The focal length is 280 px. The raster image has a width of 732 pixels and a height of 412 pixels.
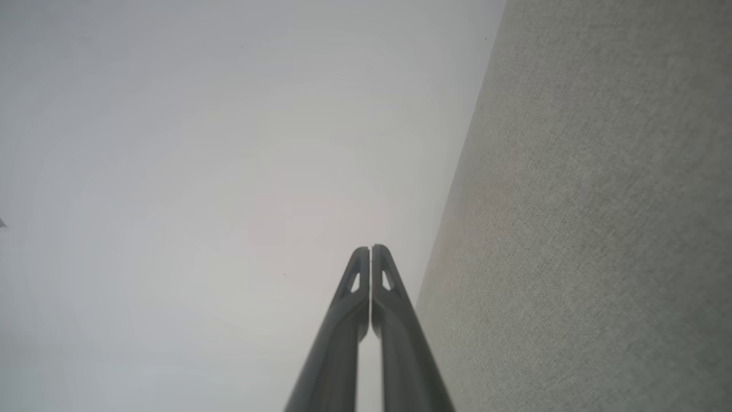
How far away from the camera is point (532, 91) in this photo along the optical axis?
0.231m

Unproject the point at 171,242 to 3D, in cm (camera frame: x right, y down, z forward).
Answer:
(-43.8, 8.8, 62.1)

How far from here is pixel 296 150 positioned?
558 mm

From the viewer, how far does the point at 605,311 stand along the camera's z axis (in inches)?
5.92

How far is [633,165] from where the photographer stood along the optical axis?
0.458 ft

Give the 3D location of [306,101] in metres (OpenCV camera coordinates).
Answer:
(-0.111, -0.190, 0.523)

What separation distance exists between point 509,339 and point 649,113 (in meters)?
0.188

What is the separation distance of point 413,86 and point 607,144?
1.384 feet

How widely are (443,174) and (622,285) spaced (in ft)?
1.638

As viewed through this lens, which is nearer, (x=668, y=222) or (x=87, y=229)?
(x=668, y=222)

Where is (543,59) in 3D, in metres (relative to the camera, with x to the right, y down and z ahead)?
(0.142, -0.115, 0.221)

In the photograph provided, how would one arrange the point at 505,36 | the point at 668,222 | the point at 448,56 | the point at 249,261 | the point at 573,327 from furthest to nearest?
the point at 249,261, the point at 448,56, the point at 505,36, the point at 573,327, the point at 668,222

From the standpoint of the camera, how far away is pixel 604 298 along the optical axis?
0.151 m

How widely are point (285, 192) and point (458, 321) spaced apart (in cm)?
41.5

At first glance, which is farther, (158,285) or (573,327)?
(158,285)

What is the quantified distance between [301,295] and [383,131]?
47.8 cm

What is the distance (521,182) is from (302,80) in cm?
41.9

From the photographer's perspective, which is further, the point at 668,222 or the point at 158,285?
the point at 158,285

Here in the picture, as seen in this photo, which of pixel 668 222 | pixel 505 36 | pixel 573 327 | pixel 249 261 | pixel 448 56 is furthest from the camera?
pixel 249 261

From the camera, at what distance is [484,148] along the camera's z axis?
318 millimetres

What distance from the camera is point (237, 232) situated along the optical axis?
63.3 cm

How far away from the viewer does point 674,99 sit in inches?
4.77

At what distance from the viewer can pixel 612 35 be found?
15.6cm
